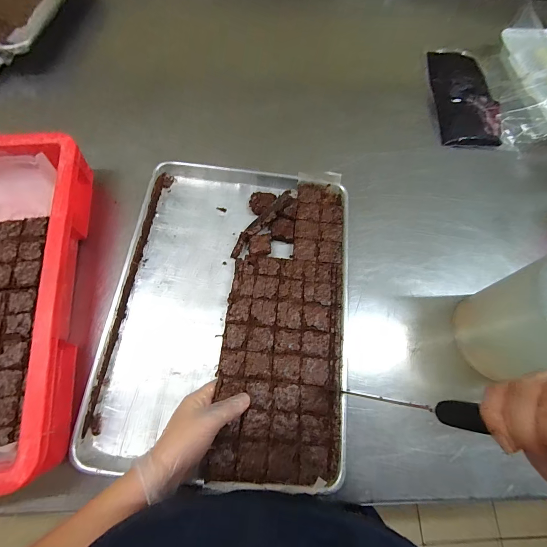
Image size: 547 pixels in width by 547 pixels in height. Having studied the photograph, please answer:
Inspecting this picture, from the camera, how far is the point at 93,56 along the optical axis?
23.89 inches

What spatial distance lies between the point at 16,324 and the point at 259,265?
0.33 metres

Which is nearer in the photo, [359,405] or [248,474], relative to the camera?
[248,474]

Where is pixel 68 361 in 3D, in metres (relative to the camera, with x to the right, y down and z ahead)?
(-0.261, 0.113, 0.380)

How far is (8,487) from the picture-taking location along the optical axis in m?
0.29

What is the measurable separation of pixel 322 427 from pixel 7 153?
58.4cm

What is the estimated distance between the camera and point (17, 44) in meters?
0.54

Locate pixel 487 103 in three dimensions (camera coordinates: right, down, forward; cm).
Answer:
(43.6, -34.7, 60.7)

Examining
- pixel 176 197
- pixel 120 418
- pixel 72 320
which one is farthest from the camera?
pixel 176 197

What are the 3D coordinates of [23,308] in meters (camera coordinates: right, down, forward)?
(-0.334, 0.047, 0.399)

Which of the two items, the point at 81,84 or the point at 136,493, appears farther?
the point at 81,84

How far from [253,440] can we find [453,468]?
0.862ft

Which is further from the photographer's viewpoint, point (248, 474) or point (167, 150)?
point (167, 150)

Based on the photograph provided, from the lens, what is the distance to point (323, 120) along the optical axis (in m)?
0.58

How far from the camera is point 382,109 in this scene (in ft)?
1.99

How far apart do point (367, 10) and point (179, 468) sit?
1.00 m

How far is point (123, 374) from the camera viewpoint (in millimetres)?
394

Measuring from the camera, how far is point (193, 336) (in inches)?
16.45

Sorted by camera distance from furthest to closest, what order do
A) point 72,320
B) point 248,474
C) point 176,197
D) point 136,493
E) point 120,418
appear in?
point 176,197 > point 72,320 > point 120,418 > point 248,474 > point 136,493

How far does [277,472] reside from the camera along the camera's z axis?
345mm

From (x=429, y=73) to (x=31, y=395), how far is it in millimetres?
887

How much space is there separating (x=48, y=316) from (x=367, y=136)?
595mm

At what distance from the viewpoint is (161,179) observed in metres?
0.50
